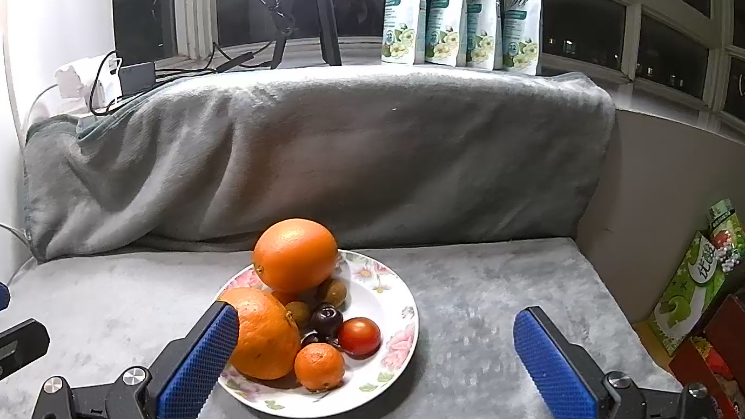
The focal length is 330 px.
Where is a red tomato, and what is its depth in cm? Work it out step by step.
Pixel: (360, 333)
Endpoints: (338, 336), (380, 336)
Apparent span = 380 - 338 = 42 px
True span ≈ 3.3 cm
Depth = focal length * true span / apparent span = 330 * 3.3 / 42 = 25.9 cm
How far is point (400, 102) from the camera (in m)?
0.30
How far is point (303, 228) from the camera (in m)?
0.28
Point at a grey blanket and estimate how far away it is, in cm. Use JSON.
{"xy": [390, 154], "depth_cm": 32.8}
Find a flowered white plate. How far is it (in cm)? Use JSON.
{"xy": [378, 296], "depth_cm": 29.0}
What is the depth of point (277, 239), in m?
0.27
